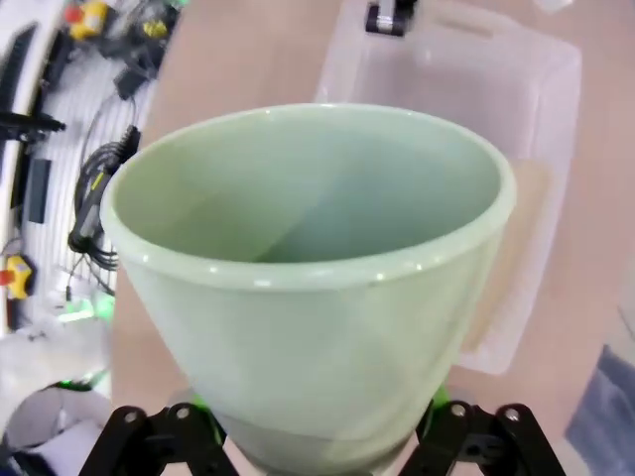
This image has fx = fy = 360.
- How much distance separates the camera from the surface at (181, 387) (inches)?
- Its depth is about 16.6 inches.
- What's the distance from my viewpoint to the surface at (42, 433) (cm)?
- The depth is 165.2 centimeters.
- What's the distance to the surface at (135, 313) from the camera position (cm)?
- Maybe 42.8 centimeters.
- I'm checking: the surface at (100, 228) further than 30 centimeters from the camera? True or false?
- True.
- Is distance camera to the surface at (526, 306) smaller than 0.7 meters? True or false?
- True.
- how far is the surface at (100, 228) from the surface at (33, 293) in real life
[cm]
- About 32.9 centimeters.
